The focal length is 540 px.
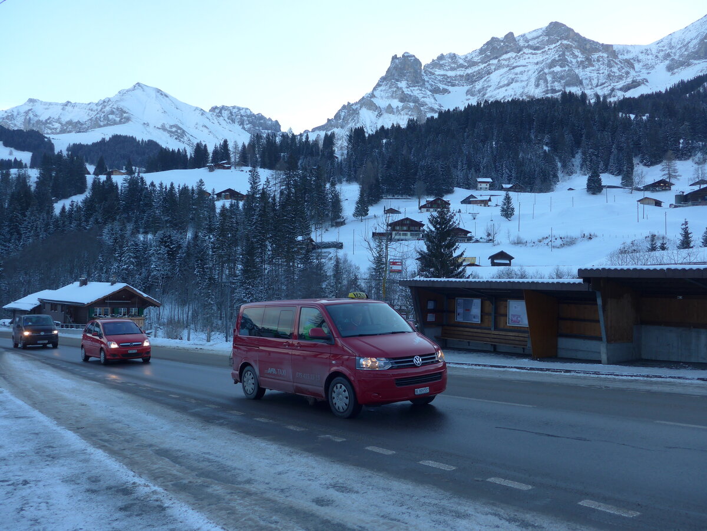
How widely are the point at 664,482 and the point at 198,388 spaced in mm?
10674

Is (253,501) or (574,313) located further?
(574,313)

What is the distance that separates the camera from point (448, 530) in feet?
14.7

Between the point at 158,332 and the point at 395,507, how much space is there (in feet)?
198

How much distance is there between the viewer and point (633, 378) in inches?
545

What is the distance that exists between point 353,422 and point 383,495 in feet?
11.7

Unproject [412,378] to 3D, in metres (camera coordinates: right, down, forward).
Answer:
(0.95, 1.82, 8.74)

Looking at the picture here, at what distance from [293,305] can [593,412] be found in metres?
5.63

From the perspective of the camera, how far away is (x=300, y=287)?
2648 inches

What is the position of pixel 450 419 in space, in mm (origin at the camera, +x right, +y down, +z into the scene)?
(1597, 2529, 8930)

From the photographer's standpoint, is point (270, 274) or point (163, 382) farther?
point (270, 274)

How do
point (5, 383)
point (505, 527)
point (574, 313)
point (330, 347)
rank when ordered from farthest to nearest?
1. point (574, 313)
2. point (5, 383)
3. point (330, 347)
4. point (505, 527)

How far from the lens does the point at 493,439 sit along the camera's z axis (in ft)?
24.8

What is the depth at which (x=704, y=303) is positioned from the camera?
16.3 metres

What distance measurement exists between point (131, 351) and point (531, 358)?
14.7 m

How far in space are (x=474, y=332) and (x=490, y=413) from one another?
507 inches

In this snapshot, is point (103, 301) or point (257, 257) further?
point (257, 257)

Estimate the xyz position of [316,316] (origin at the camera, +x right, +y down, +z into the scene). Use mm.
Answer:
(-661, 915, 9734)

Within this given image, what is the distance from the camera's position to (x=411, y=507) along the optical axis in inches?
197

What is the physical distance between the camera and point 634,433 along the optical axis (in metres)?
7.63

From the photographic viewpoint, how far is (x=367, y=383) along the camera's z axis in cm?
856

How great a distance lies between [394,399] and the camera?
28.5 feet

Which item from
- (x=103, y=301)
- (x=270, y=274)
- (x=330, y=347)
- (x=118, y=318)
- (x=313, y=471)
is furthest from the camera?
(x=270, y=274)
